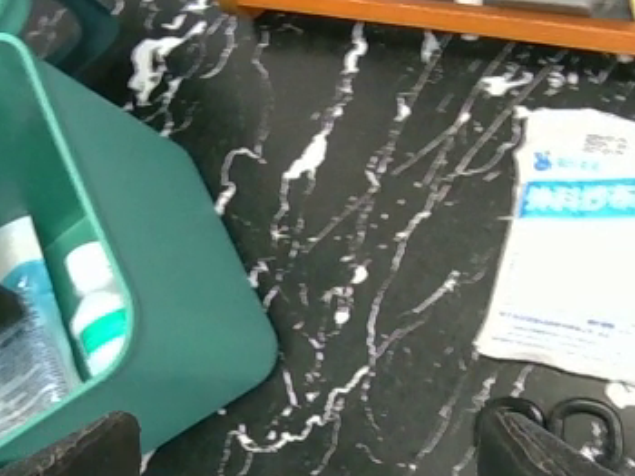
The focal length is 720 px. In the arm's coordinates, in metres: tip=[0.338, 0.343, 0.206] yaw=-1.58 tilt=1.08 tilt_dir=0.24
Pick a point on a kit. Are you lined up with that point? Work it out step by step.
Kit: pixel (155, 266)
Where the gripper would land, going straight down: (493, 437)
Offset right in the picture ~ -0.108 m
Offset up in the picture ~ 0.065 m
Picture right, in the arm's axes = (cos(yaw), sin(yaw)) = (cos(-1.58), sin(-1.58)) = (-0.009, -1.000)
Picture up, in the arm's axes = (-sin(yaw), cos(yaw)) = (1.000, -0.009)
Move = offset right * picture right + offset up * picture up = -0.108 * (-0.009, -1.000) + 0.065 * (1.000, -0.009) = (0.066, 0.107) m
Target = tip + move = (0.338, 0.343) + (0.066, 0.107) = (0.404, 0.450) m
Distance to move = sqrt(0.066**2 + 0.107**2) = 0.126 m
Lined up (within 0.02 m)? 0.126 >= 0.02, so no
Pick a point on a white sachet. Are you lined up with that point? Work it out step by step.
White sachet: pixel (626, 247)
Where the gripper would land, going straight down: (493, 437)
Offset right in the picture ~ 0.060 m
Offset up in the picture ~ 0.075 m
Picture right, in the arm's axes = (cos(yaw), sin(yaw)) = (cos(-1.58), sin(-1.58)) = (-0.009, -1.000)
Picture up, in the arm's axes = (-sin(yaw), cos(yaw)) = (1.000, -0.009)
Move = offset right * picture right + offset up * picture up = 0.060 * (-0.009, -1.000) + 0.075 * (1.000, -0.009) = (0.074, -0.061) m
Target = tip + move = (0.338, 0.343) + (0.074, -0.061) = (0.412, 0.282) m
Distance to move = sqrt(0.074**2 + (-0.061)**2) = 0.096 m
Lined up (within 0.02 m)? 0.096 >= 0.02, so no
